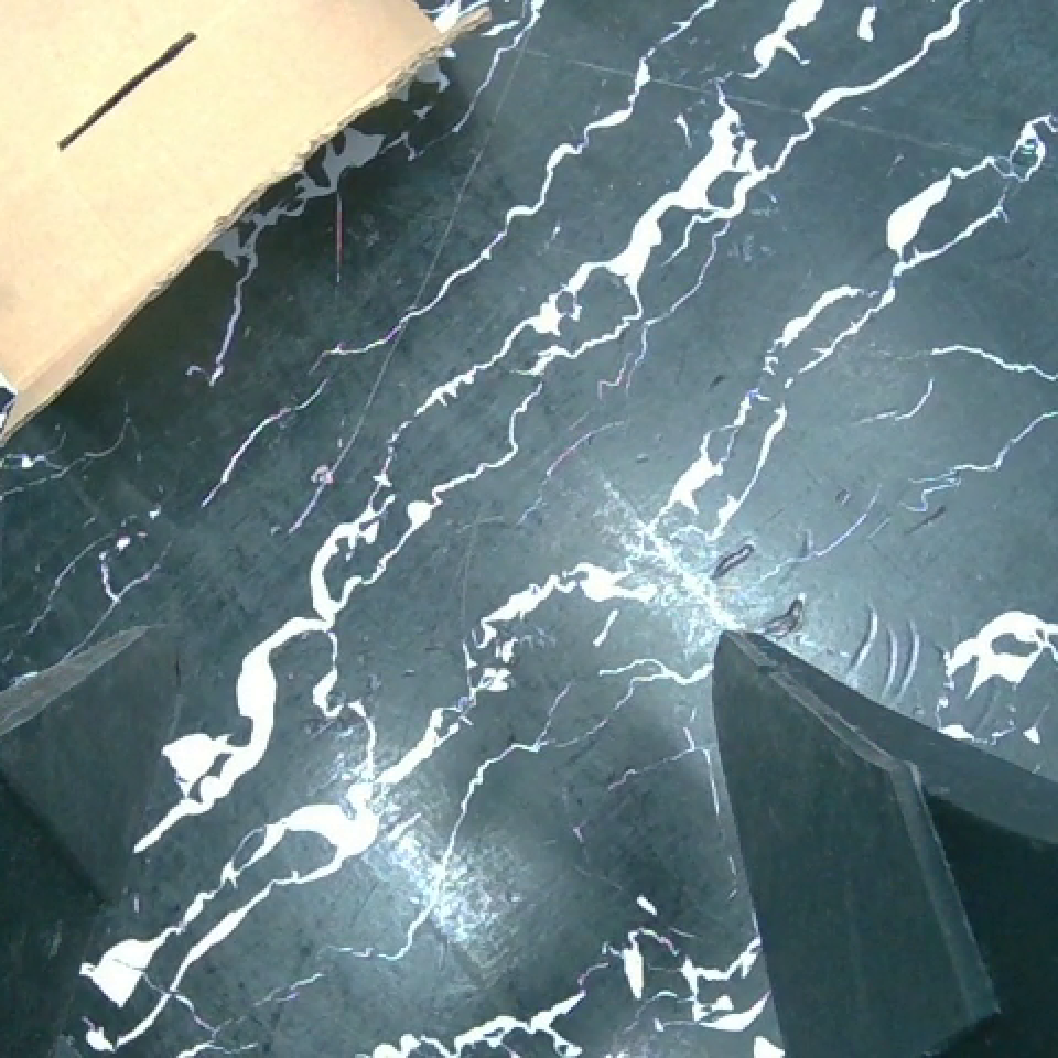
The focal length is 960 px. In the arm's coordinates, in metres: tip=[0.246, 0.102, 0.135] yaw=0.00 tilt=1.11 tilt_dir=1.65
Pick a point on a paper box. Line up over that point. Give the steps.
Paper box: at (14, 155)
Where the gripper would land: (520, 701)
Error right in the picture ≈ -0.171 m
Error up in the picture ≈ 0.186 m
Picture right, in the arm's axes = (cos(yaw), sin(yaw)) = (cos(0.00), sin(0.00)) = (1.000, 0.000)
Picture up, in the arm's axes = (-sin(yaw), cos(yaw)) = (0.000, 1.000)
Move = error right × picture right + error up × picture up = -0.171 × (1.000, 0.000) + 0.186 × (0.000, 1.000) = (-0.171, 0.186) m
Goal = tip + move = (0.246, 0.102) + (-0.171, 0.186) = (0.075, 0.288) m
Length of the move = √((-0.171)² + 0.186²) = 0.253 m
Lined up before the move (within 0.02 m)? 0.253 ≥ 0.02, so no
